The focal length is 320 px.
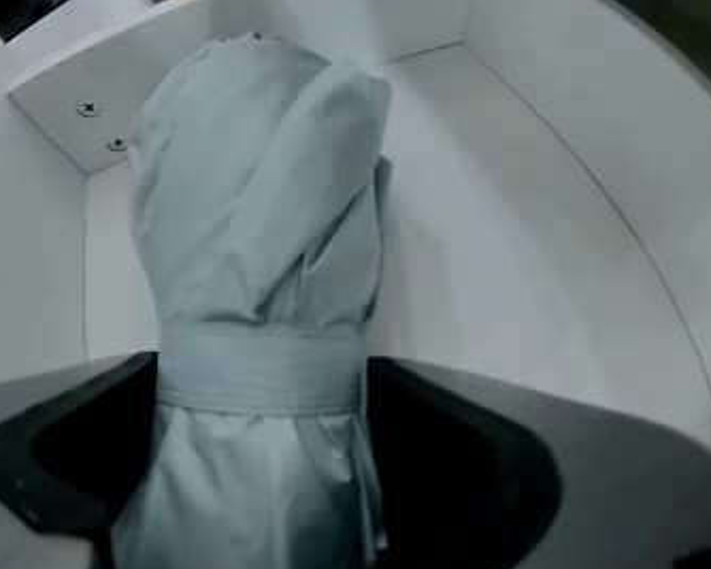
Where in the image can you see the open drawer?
[603, 214]

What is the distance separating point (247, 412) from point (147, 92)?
15.8cm

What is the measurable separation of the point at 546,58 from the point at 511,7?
3.5 centimetres

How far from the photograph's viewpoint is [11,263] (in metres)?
0.088

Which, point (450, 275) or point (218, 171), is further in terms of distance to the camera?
point (450, 275)

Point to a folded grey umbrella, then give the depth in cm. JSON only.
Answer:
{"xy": [254, 175], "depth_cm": 8.8}

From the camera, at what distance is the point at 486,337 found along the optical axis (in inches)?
5.52

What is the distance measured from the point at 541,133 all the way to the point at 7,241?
27.5 cm

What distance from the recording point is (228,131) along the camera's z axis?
0.087 metres

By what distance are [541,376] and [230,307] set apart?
0.417ft

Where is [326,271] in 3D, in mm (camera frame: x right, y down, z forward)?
(-9, -4, 101)

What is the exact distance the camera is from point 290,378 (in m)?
0.096

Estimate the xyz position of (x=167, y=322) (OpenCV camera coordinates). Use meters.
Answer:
(-0.059, 0.015, 0.093)

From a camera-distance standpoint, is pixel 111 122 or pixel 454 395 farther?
pixel 111 122

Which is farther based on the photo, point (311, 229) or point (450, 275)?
point (450, 275)

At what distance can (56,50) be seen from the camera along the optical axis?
0.251m

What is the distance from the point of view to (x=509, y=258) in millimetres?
149

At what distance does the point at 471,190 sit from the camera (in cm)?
15.7

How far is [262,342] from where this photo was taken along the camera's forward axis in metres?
0.094
